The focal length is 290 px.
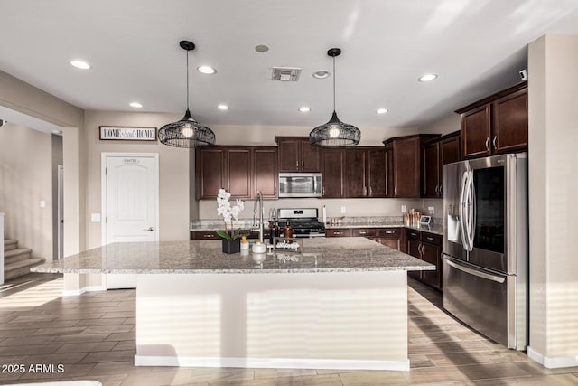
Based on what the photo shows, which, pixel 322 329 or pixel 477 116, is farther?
pixel 477 116

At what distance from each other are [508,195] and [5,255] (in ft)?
24.1

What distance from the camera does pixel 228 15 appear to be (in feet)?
6.77

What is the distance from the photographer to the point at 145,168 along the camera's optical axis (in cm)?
443

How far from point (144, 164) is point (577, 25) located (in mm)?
5001

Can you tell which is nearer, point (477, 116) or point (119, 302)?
point (477, 116)

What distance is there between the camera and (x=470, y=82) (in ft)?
10.8

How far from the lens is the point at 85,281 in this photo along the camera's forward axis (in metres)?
4.28

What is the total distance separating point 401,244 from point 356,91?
278cm

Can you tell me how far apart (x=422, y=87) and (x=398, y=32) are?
1.37 metres

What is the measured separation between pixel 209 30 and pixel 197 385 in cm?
267

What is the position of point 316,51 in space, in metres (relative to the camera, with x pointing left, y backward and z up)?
(-0.24, -2.58, 1.25)

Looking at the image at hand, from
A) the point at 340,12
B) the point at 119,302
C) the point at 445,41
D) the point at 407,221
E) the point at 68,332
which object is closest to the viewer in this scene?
the point at 340,12

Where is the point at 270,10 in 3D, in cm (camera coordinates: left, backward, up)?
(13, -200, 126)

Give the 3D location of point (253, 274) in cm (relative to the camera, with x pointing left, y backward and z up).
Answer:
(29, -237, -66)

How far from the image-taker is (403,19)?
6.92ft

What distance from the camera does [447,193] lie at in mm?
3377

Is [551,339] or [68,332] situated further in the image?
[68,332]

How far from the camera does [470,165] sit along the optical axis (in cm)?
296

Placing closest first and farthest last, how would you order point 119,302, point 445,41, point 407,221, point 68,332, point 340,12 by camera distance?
point 340,12, point 445,41, point 68,332, point 119,302, point 407,221

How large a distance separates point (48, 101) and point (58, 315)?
262 cm

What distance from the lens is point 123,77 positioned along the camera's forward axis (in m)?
3.11

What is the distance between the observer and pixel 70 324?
3170 millimetres
